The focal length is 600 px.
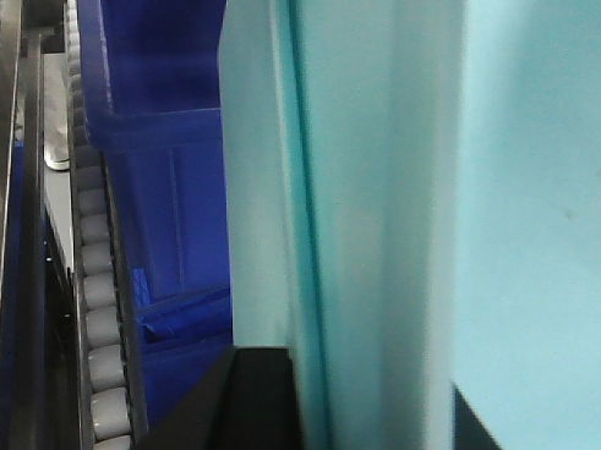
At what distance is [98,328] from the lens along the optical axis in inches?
18.24

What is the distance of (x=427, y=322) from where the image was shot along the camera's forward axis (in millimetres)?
68

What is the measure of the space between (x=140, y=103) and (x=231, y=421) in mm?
581

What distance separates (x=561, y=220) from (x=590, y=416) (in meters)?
0.068

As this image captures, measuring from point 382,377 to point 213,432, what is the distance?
0.024 meters

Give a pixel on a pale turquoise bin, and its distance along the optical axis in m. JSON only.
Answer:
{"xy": [529, 210], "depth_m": 0.178}

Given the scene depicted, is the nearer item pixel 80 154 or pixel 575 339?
pixel 575 339

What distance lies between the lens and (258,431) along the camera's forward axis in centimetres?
8.6

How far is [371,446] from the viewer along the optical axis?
8.1 centimetres

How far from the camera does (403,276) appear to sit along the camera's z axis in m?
0.073

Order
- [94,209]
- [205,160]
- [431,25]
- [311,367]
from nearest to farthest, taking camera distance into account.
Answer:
[431,25]
[311,367]
[205,160]
[94,209]

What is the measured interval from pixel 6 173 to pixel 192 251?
0.170m

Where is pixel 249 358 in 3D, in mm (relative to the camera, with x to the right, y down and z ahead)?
(-9, 23, 104)

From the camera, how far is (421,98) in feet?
0.228

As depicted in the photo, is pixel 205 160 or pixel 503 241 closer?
pixel 503 241

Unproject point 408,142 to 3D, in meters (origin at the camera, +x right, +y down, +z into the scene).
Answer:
(0.013, -0.010, 0.071)

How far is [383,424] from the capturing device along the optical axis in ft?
0.257

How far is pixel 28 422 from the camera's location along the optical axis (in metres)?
0.422
